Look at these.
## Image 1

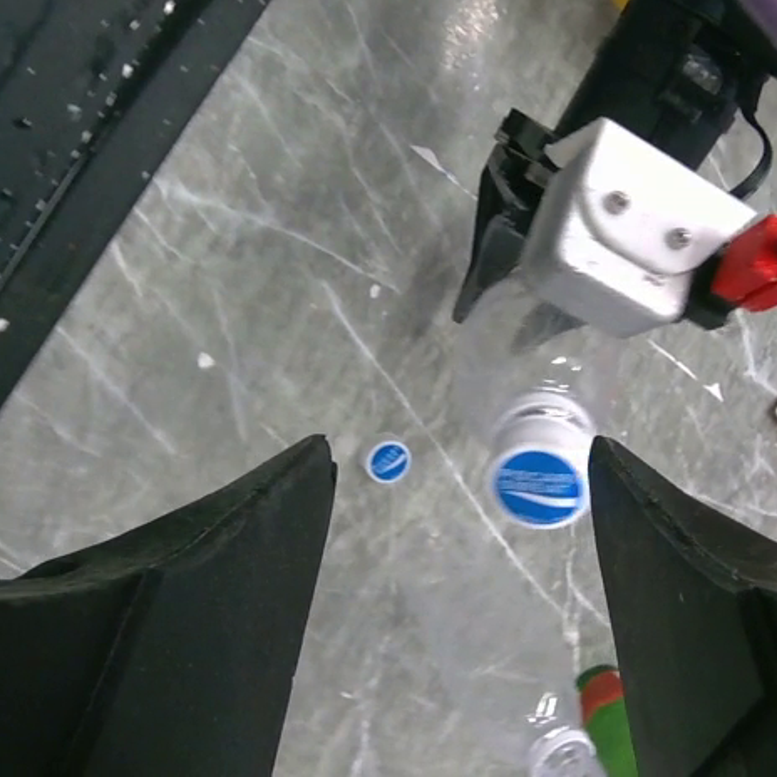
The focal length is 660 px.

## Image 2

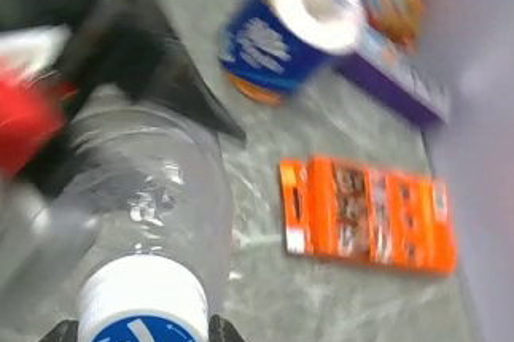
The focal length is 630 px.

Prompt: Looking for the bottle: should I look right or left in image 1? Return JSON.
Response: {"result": "right"}

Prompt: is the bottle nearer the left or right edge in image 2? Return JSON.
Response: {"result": "left"}

